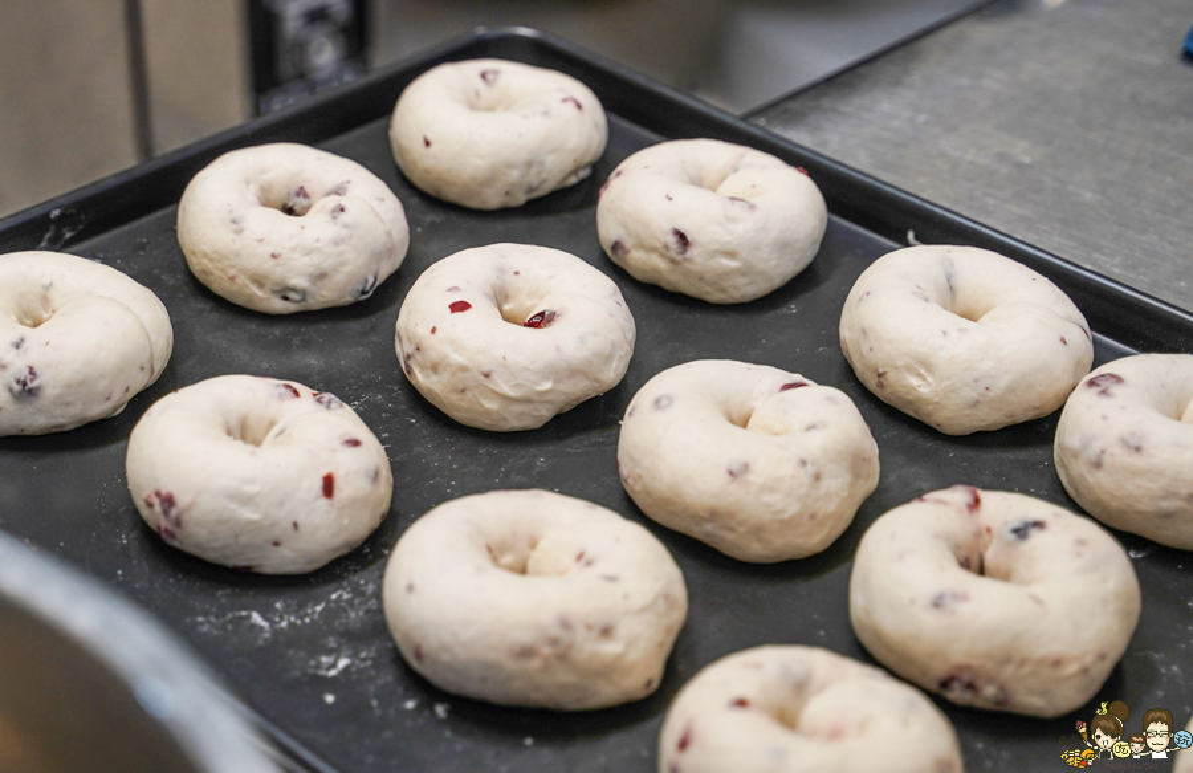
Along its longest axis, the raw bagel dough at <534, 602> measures 9.8 centimeters.
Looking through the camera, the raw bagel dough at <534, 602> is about 53.6 centimeters away.
